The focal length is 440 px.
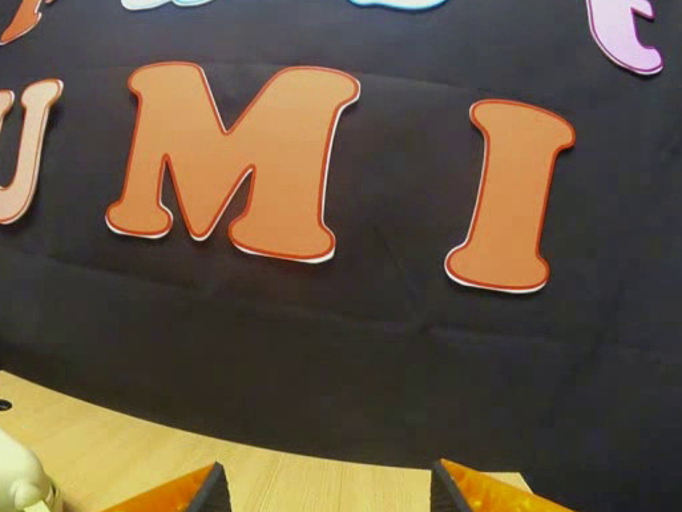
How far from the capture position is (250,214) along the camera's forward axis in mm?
580

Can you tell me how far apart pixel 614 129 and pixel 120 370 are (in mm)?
926

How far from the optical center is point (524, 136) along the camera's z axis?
0.552m

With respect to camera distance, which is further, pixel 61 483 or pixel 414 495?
pixel 414 495

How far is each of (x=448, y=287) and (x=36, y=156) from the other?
2.410 ft

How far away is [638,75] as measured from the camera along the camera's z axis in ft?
1.743

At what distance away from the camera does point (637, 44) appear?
526mm

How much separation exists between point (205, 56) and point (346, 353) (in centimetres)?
55.8

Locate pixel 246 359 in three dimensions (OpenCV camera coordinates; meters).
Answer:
(-0.142, 0.176, 0.619)

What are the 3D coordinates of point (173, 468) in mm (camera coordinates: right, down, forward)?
(-254, 362, 541)

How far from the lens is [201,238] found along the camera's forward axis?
593 millimetres

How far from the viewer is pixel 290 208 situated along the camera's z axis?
1.885 ft

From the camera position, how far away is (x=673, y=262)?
1.802 feet

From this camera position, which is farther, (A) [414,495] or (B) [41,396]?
(B) [41,396]

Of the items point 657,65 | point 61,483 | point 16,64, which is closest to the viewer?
point 61,483

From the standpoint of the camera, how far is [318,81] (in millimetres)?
563

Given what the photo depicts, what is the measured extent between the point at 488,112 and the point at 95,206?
24.35 inches

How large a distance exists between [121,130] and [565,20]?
0.749m

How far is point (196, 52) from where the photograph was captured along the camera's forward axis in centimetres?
58.3

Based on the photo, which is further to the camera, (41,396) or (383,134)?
(41,396)

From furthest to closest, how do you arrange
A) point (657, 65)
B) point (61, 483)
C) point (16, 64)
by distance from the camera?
point (16, 64)
point (657, 65)
point (61, 483)

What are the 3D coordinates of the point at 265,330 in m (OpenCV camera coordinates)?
(-0.110, 0.122, 0.608)

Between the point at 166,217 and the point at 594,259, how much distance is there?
636 mm
